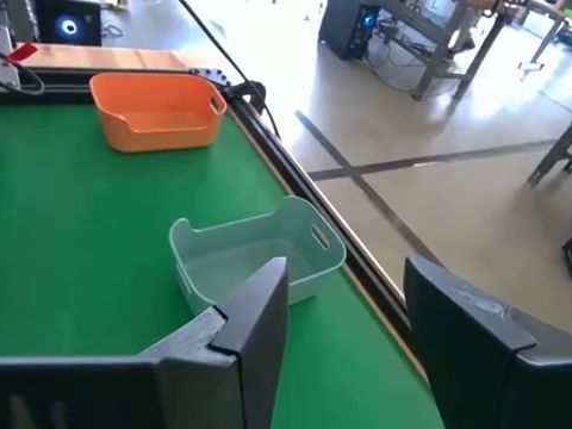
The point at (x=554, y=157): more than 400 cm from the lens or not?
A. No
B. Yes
A
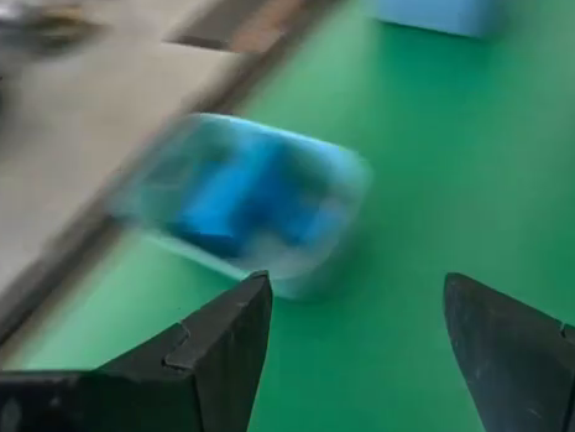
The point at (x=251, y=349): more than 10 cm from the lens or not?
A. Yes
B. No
B
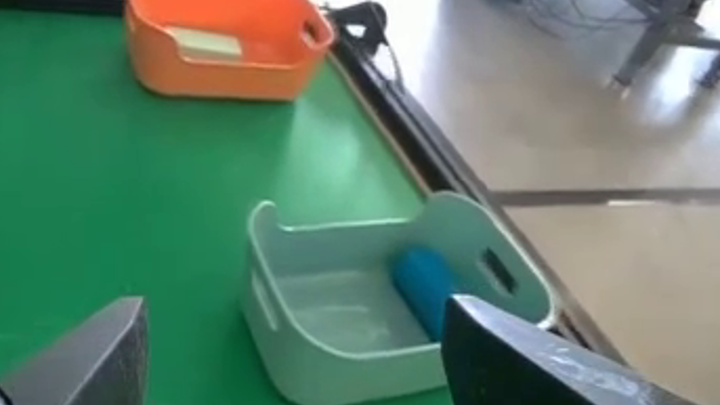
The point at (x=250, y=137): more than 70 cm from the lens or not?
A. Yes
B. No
B
